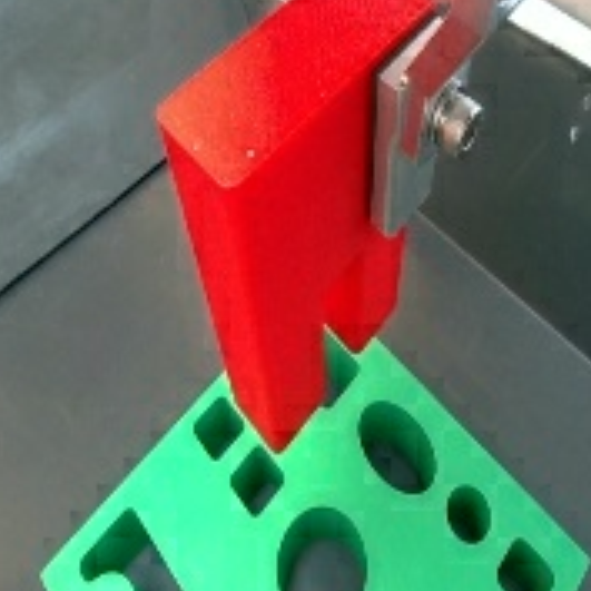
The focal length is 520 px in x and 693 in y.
The camera is separated from the peg at pixel (x=285, y=195) by 12 cm.
Relative to the camera, the surface at (x=285, y=288) sits at a depth of 13 cm.
Comparing the surface at (x=171, y=272) with the surface at (x=435, y=45), the object at greater depth is the surface at (x=171, y=272).
